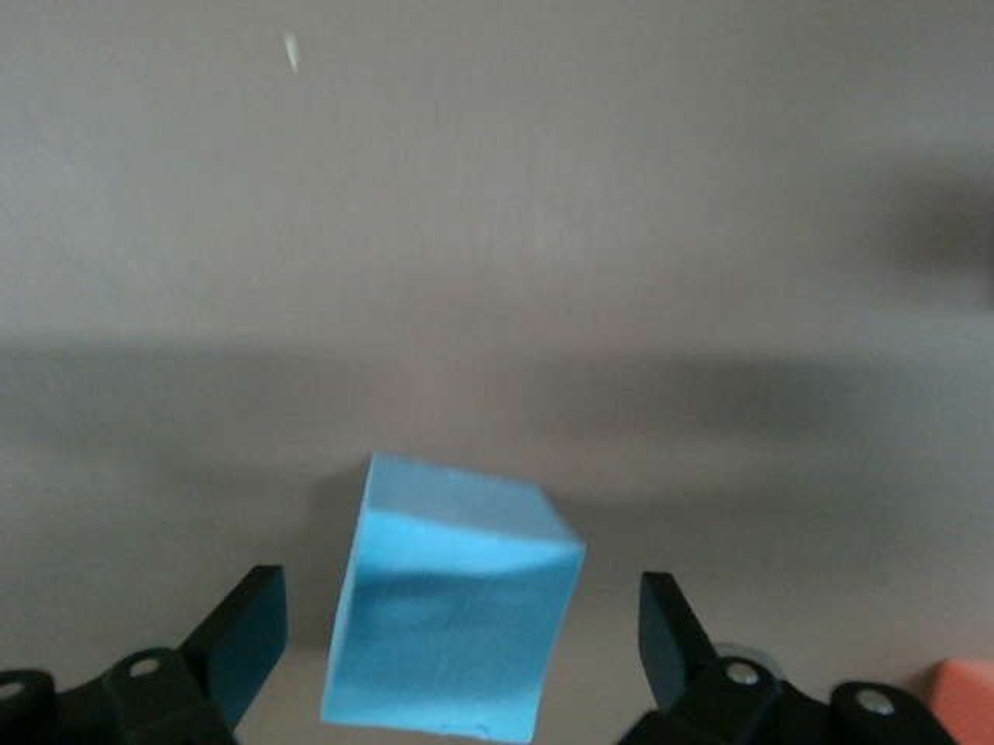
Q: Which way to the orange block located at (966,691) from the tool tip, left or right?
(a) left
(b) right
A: b
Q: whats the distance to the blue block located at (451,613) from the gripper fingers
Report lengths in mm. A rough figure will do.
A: 9 mm
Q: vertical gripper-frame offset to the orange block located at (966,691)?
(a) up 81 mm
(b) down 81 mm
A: b
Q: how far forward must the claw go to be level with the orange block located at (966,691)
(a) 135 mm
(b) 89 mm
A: b
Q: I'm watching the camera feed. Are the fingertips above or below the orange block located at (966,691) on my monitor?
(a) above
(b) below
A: a
